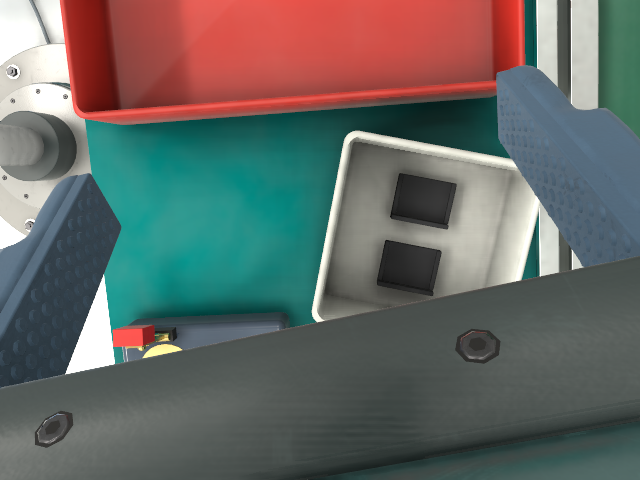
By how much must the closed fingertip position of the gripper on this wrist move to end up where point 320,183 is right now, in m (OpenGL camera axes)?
(0.007, 0.007, -0.143)

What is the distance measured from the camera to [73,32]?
9.90 inches

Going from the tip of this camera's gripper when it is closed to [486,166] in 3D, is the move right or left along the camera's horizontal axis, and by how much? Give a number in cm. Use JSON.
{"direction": "right", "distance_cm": 9.3}

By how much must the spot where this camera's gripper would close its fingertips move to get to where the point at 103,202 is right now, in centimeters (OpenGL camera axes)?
(-5.4, -1.3, -0.3)

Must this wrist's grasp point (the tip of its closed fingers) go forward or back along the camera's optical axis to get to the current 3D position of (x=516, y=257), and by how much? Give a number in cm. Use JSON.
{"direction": "forward", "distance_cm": 9.7}

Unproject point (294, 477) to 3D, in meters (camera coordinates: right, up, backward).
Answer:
(-0.003, -0.024, -0.054)

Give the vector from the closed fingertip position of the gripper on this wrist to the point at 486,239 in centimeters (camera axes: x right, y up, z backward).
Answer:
(9.5, -2.3, -13.8)

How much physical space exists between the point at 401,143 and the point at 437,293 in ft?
0.311

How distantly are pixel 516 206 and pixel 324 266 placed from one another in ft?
0.322

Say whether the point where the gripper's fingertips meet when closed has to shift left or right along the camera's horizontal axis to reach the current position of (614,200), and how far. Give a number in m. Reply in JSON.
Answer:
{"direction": "right", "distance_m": 0.057}

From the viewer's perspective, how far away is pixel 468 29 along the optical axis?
275 millimetres

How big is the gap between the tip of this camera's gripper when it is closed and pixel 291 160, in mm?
144

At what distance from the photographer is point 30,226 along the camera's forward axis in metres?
1.036

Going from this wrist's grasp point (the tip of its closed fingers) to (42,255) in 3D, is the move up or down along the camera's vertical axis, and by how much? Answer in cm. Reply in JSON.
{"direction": "down", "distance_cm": 2.7}

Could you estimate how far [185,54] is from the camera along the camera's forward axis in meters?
0.286

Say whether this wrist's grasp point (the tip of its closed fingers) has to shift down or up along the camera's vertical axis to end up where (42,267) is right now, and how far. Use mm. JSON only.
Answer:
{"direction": "down", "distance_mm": 30}

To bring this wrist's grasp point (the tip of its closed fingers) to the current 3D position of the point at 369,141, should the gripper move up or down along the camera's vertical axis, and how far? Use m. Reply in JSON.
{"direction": "up", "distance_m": 0.023}

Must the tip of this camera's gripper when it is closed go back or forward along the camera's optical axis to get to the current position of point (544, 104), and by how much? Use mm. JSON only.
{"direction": "back", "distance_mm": 30}

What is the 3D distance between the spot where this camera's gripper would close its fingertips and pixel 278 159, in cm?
14.5

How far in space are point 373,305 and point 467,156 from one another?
0.097 m
